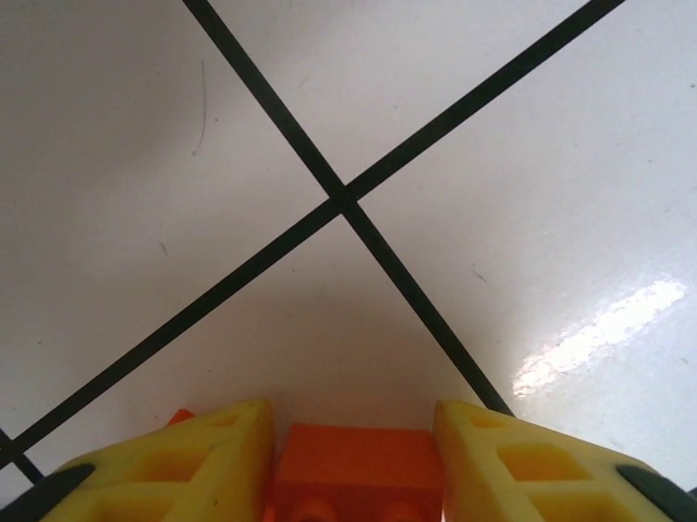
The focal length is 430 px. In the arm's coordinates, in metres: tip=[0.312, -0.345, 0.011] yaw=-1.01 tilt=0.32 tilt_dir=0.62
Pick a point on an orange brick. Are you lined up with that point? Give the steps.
Orange brick: at (354, 473)
Where the gripper would land: (353, 416)
Gap right in the image: about 0.000 m
Gap up in the image: about -0.006 m
Image right, in the arm's axes = (cos(yaw), sin(yaw)) = (cos(-1.01), sin(-1.01)) = (0.532, -0.847)
Image up, in the arm's axes = (-sin(yaw), cos(yaw)) = (0.847, 0.532)
Move = gap right * image right + gap up * image up = 0.000 * (0.532, -0.847) + (-0.006) * (0.847, 0.532) = (-0.005, -0.003) m
New position = tip + move = (0.312, -0.345) + (-0.005, -0.003) = (0.307, -0.348) m
Length of the move = sqrt((-0.005)^2 + (-0.003)^2) = 0.006 m
Lined up (within 0.02 m)? 0.006 < 0.02, so yes
